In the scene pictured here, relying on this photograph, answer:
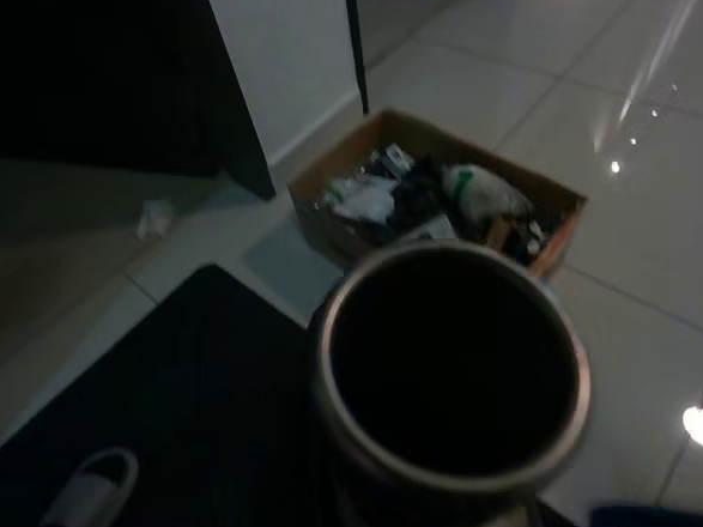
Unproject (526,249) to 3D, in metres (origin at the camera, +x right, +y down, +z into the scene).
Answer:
(0.225, -0.017, 0.618)

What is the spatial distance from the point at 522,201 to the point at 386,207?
0.181 m

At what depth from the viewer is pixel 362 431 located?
0.228 feet

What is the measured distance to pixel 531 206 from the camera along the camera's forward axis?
65.2 centimetres

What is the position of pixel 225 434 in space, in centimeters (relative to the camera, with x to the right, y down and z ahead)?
(-14.7, 20.1, 56.2)

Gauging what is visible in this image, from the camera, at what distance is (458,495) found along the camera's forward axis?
64mm

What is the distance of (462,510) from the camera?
0.065 m

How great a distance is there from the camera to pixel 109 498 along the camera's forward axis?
53.2 centimetres

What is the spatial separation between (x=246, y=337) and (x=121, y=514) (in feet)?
0.802

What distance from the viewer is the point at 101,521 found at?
0.521 m

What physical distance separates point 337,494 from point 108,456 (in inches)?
23.44

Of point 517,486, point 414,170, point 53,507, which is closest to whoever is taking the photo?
point 517,486

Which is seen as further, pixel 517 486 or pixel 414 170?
pixel 414 170

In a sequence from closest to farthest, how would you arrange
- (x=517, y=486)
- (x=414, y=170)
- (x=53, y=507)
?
(x=517, y=486)
(x=53, y=507)
(x=414, y=170)

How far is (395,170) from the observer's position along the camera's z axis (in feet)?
2.488

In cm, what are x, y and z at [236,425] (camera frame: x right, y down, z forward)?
(-13.5, 19.2, 56.6)

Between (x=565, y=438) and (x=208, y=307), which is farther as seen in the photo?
(x=208, y=307)

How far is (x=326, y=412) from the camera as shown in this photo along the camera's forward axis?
2.84 inches

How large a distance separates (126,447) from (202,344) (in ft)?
0.504

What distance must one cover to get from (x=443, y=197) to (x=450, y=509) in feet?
1.942

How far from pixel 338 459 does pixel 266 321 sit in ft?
2.002

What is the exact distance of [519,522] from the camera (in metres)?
0.079
